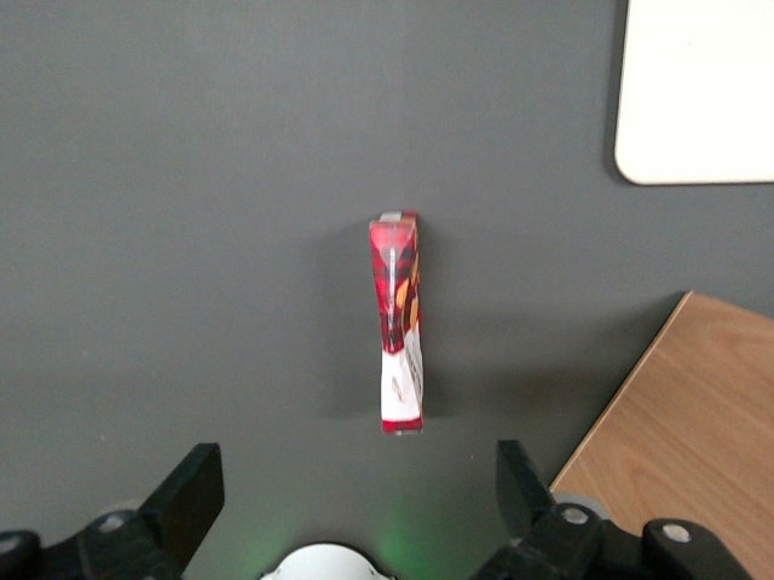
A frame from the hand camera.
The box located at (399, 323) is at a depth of 17.1 inches.
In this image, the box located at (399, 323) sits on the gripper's right.
